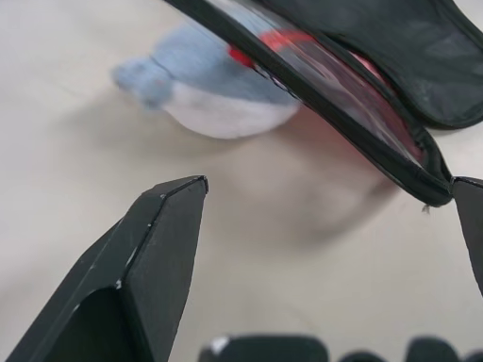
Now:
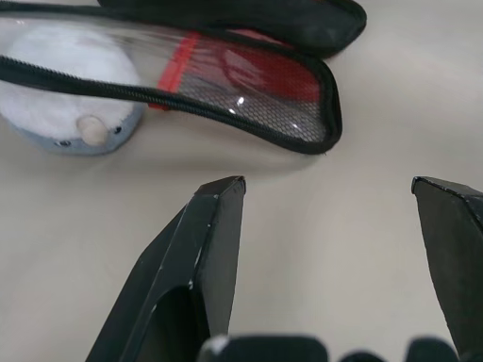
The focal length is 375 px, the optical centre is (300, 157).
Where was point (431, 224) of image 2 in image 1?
on the gripper
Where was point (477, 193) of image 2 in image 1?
on the gripper
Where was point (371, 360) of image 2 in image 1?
on the gripper
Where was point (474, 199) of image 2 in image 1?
on the gripper
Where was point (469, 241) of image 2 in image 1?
on the gripper
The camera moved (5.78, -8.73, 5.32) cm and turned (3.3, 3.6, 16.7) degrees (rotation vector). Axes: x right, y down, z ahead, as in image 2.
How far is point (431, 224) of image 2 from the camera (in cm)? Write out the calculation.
Match in image 1: it moves with the camera, so can't triangulate
Depth ≈ 9.3 cm
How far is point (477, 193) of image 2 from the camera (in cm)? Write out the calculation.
Match in image 1: it moves with the camera, so can't triangulate
Depth ≈ 7.9 cm
